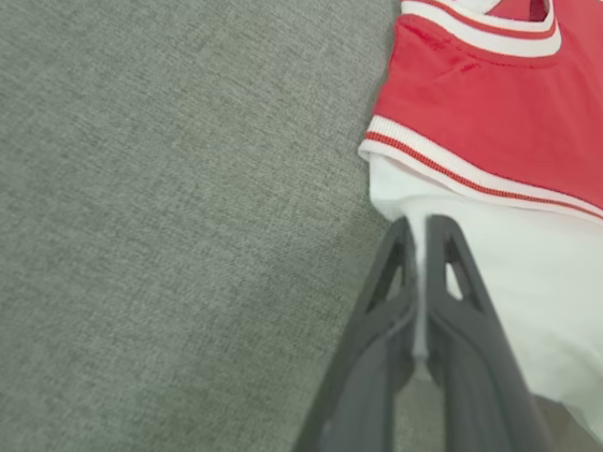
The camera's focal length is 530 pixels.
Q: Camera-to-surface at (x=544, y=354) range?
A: around 5.9in
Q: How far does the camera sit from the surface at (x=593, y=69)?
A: around 10.6in
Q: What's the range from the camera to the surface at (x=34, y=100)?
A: around 5.9in
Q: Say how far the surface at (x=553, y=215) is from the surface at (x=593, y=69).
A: around 5.6in
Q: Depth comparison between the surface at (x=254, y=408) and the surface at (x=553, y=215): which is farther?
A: the surface at (x=553, y=215)
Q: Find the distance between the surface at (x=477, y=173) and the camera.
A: around 7.4in
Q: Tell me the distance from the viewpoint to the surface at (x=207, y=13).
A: around 7.1in
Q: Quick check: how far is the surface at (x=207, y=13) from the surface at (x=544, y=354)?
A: around 6.2in
